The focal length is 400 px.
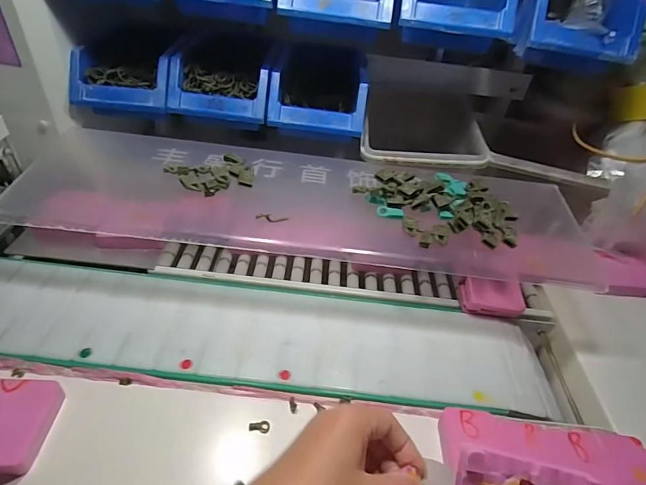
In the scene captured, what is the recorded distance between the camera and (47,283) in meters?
0.43

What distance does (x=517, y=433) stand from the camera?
0.35 m

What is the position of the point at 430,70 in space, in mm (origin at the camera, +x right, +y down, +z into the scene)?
(171, -274, 629)

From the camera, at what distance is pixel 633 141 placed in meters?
0.51

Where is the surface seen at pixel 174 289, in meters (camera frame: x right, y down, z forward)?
(-0.166, 0.053, 0.441)

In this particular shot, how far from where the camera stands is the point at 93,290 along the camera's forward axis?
1.421 feet

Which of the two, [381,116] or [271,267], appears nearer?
[271,267]

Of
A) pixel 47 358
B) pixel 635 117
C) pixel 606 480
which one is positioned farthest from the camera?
pixel 635 117

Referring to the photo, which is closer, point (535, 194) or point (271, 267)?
point (271, 267)

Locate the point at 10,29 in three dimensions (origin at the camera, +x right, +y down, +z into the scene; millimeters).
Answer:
(-351, -240, 445)

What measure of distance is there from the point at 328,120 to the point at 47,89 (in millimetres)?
354

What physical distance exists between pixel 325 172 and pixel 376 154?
0.242 ft

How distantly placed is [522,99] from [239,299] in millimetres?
544

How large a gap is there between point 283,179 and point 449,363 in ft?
0.90

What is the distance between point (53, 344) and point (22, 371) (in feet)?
0.10

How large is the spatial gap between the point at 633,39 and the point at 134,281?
2.010 ft

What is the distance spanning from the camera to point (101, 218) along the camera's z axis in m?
0.52

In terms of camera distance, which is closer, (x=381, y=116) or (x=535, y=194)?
(x=535, y=194)

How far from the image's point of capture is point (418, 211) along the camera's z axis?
440 mm

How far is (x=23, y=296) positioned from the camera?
417 mm

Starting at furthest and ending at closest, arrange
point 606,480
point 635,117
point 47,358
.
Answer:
point 635,117
point 47,358
point 606,480

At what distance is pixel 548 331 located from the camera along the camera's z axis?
1.614ft

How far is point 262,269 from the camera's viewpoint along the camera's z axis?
0.50m
